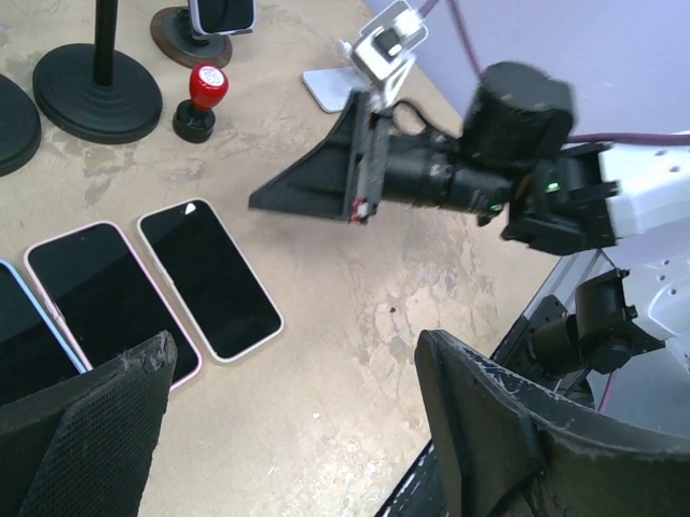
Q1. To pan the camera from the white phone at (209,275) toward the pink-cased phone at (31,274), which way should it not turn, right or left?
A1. right

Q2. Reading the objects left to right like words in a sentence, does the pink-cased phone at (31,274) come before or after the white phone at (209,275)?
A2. before

